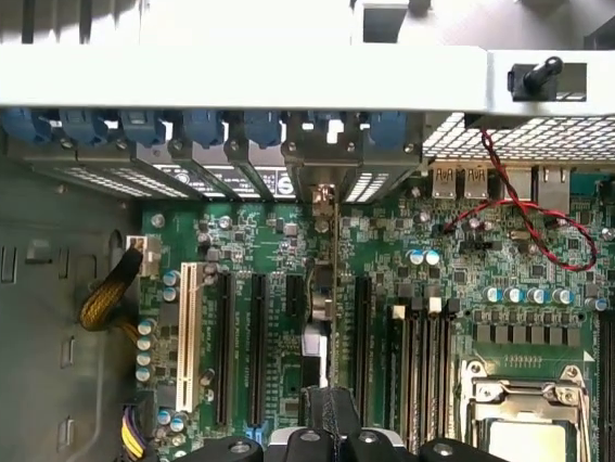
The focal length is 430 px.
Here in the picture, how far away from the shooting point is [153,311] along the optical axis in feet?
0.845

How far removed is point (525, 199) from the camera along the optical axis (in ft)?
0.758

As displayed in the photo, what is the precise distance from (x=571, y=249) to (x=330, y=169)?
0.180 metres

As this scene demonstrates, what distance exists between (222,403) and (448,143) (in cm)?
19.3

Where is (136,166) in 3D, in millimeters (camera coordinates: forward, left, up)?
(164, 67, 25)

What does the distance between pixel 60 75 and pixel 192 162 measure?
0.055 meters

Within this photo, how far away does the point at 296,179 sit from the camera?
0.607ft

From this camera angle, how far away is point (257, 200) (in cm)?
26.1

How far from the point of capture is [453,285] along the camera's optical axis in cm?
25.7

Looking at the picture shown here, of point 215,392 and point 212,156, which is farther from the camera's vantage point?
point 215,392

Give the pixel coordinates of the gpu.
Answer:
(338, 269)

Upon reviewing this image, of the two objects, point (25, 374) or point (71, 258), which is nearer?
point (25, 374)

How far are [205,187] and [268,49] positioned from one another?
0.124 meters

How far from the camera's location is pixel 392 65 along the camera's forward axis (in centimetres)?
11.0

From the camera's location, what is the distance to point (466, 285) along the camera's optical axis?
25.6 cm

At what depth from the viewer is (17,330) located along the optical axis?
0.163m

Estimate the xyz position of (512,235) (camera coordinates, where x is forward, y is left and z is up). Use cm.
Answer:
(25.7, -12.2, -0.3)

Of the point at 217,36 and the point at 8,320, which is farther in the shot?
the point at 217,36
